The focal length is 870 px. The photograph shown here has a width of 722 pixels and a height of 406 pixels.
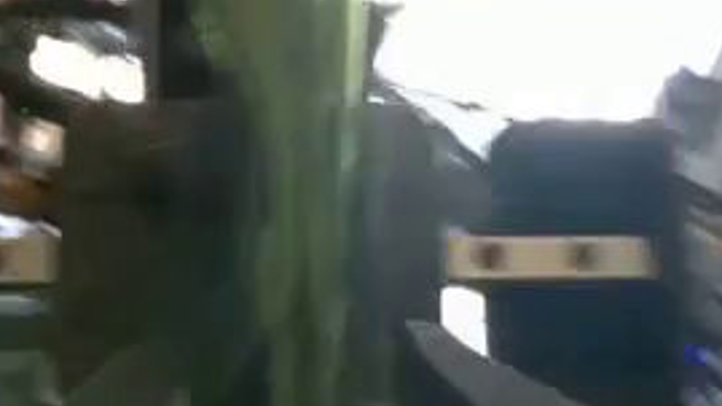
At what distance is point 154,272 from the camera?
148 millimetres

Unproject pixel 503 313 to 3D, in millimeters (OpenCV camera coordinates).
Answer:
(29, 23, 190)

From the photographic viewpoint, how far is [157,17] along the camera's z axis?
202 mm

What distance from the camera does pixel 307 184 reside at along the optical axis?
0.364 ft

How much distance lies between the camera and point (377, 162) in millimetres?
164

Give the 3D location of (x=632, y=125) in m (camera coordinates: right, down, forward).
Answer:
(0.057, -0.017, 0.196)

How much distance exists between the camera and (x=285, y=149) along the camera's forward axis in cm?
11.1

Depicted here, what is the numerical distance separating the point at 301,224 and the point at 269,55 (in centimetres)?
2.2

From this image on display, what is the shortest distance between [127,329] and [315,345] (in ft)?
0.163

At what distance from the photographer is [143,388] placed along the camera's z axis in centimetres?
8.1

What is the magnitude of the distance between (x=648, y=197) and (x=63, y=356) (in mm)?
125

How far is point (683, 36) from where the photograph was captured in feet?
15.263

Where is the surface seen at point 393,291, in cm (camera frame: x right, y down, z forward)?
(0.5, 1.6, 16.1)

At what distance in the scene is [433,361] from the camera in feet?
0.313

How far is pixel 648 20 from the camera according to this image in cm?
467.3
